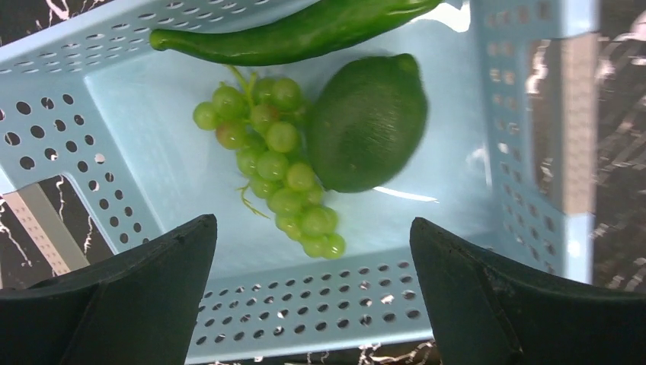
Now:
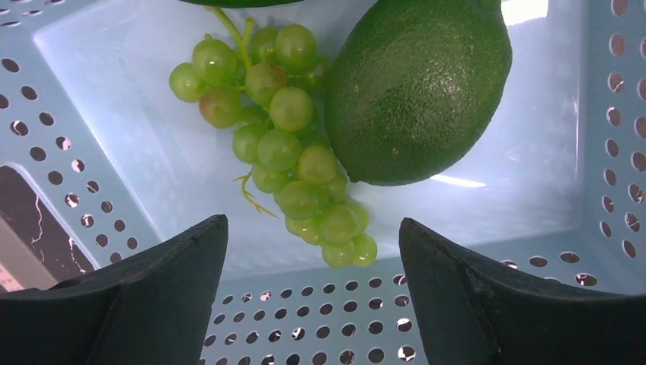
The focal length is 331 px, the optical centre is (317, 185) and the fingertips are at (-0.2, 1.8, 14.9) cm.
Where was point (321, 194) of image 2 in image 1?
[302, 199]
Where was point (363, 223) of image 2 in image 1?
[334, 223]
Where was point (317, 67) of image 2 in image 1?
[301, 108]
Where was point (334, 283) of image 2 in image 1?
[312, 275]
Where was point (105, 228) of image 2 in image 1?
[127, 228]
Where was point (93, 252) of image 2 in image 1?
[117, 246]
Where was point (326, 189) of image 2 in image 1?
[306, 195]
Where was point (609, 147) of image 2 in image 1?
[503, 167]
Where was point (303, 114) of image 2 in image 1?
[291, 140]
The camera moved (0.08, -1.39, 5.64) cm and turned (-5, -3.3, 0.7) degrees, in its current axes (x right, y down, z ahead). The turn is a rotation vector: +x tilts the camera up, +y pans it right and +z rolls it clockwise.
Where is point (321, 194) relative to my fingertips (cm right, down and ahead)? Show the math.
In image 1: (302, 199)
Lens distortion: small
With the camera's turn undone = (302, 199) rotated by (5, 3.3, -0.7) degrees = (321, 170)
Shift in y = 170 - 194 = -24 px
Pixels from centre = 170 - 185 = -15 px
Depth = (focal length * move down - pixels from centre * move ahead) / shift = (331 * (-1.39) - (-15) * 5.64) / (-24) = (-460.09 - (-84.6)) / (-24) = -375.49 / (-24) = 15.6 cm
Right of the camera = (x - centre x) * depth / focal length = (321 - 317) * 15.6 / 331 = 0.2 cm
Down from the camera = (y - centre y) * depth / focal length = (194 - 185) * 15.6 / 331 = 0.4 cm
Offset = (right, down, depth) - fingertips = (0.2, 0.4, 15.6) - (-0.2, 1.8, 14.9) = (0.4, -1.4, 0.7) cm
Would the fingertips close on that exact spot? maybe
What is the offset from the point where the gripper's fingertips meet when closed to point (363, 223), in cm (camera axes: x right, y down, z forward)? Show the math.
In image 1: (334, 223)
Lens distortion: small
With the camera's turn undone = (334, 223) rotated by (5, 3.3, -0.7) degrees = (353, 194)
Shift in y = 194 - 223 = -29 px
Pixels from centre = 194 - 185 = 9 px
Depth = (focal length * move down - pixels from centre * move ahead) / shift = (331 * (-1.39) - 9 * 5.64) / (-29) = (-460.09 - 50.76) / (-29) = -510.85 / (-29) = 17.6 cm
Right of the camera = (x - centre x) * depth / focal length = (363 - 317) * 17.6 / 331 = 2.4 cm
Down from the camera = (y - centre y) * depth / focal length = (223 - 185) * 17.6 / 331 = 2.0 cm
Offset = (right, down, depth) - fingertips = (2.4, 2.0, 17.6) - (-0.2, 1.8, 14.9) = (2.6, 0.2, 2.7) cm
Would the fingertips close on that exact spot? no
